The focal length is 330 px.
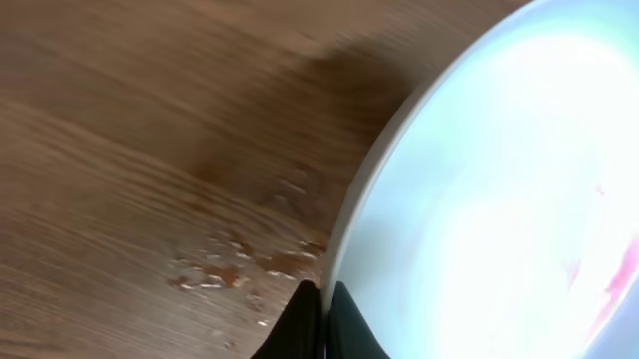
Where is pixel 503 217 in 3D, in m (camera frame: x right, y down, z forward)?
(0.065, 0.013, 0.116)

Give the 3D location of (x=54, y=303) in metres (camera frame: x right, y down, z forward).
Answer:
(-0.198, 0.092, 0.243)

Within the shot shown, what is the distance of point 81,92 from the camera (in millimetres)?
221

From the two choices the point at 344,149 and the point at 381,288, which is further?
the point at 344,149

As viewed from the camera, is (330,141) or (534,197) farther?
(330,141)

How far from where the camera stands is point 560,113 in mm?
113

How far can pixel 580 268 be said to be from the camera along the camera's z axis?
0.454 ft

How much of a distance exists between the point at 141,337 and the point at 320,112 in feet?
0.73

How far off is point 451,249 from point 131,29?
237mm

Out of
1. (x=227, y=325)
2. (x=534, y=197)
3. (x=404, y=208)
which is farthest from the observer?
(x=227, y=325)

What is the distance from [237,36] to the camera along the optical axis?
0.743 ft

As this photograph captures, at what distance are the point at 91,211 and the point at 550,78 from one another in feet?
0.91

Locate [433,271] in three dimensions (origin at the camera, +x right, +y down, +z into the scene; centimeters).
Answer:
(3.8, 3.1, 10.9)

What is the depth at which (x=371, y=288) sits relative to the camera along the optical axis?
10.0 centimetres

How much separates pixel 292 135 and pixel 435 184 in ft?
0.51

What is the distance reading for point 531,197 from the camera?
118mm

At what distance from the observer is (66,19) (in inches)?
8.42

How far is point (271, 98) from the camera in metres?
0.23

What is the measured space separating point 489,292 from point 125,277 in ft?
0.80

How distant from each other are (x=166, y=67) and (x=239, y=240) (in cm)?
13.4

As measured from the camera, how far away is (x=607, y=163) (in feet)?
0.42

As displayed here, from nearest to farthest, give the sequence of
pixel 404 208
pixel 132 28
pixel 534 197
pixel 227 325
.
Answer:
pixel 404 208
pixel 534 197
pixel 132 28
pixel 227 325
